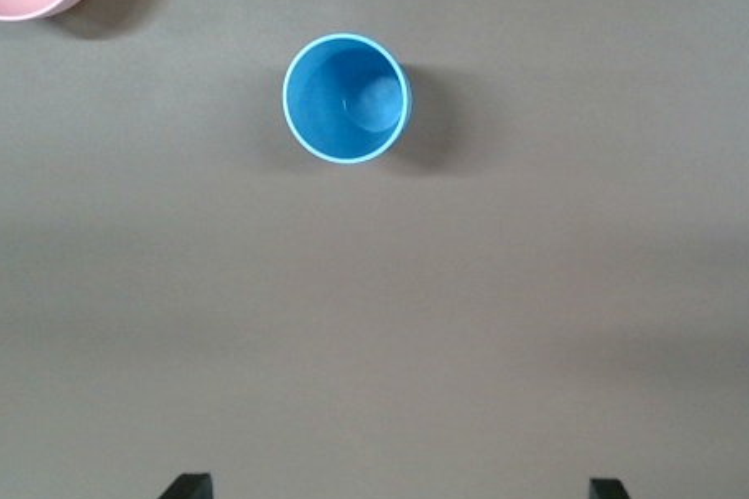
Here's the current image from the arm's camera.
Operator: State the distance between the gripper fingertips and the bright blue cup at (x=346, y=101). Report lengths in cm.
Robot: About 38.1 centimetres
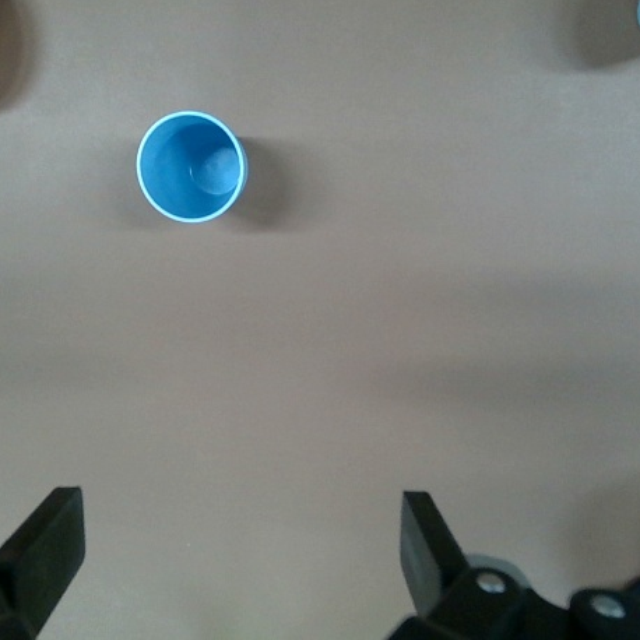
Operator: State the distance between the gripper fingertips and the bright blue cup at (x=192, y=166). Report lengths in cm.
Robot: About 37.8 centimetres
